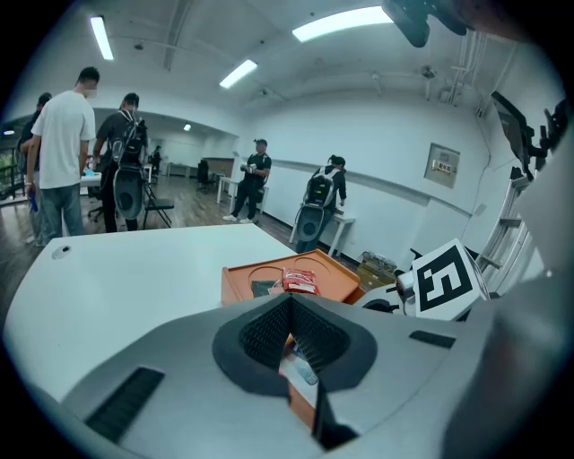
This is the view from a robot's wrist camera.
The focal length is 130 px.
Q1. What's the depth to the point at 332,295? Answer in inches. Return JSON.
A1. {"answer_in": 8.3}

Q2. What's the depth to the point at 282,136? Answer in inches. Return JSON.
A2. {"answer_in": 111.6}

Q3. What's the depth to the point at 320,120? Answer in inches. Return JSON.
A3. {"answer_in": 87.0}

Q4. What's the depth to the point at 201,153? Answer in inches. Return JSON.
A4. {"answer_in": 167.9}

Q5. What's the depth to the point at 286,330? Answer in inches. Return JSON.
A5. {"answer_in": 3.7}

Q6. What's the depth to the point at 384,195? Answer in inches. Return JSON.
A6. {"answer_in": 70.2}

